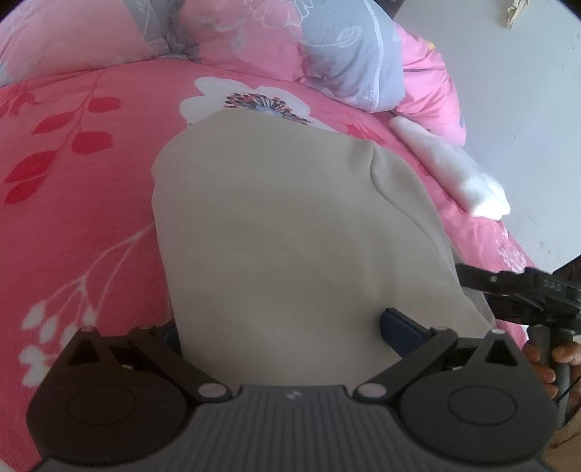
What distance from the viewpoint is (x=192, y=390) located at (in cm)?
5.9

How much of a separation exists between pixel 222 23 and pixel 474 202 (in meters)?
0.548

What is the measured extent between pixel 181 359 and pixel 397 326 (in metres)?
0.094

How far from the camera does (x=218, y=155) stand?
0.149 metres

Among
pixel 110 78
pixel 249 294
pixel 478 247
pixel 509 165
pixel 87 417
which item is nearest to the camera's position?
pixel 87 417

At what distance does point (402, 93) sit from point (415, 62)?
0.382 feet

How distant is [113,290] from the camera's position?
0.425 ft

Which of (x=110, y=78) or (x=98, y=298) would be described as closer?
(x=98, y=298)

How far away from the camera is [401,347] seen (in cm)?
11.2

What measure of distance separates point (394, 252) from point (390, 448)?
0.139 metres

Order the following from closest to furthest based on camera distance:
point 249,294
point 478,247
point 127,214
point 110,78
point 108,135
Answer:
point 249,294, point 127,214, point 108,135, point 110,78, point 478,247

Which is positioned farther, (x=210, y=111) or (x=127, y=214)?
(x=210, y=111)

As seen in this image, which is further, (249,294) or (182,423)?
(249,294)

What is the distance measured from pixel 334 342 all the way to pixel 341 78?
0.528m

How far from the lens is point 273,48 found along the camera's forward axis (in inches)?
15.06

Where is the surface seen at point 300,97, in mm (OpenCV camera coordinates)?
(16, -289, 458)

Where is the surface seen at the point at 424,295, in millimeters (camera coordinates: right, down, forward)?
(82, 29, 154)

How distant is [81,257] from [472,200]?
56.3cm

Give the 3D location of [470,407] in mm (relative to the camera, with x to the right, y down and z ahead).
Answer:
(42, 38, 46)

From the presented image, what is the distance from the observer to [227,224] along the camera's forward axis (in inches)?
5.16

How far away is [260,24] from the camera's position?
330 millimetres

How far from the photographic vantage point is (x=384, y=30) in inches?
15.02

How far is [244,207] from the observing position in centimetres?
13.8
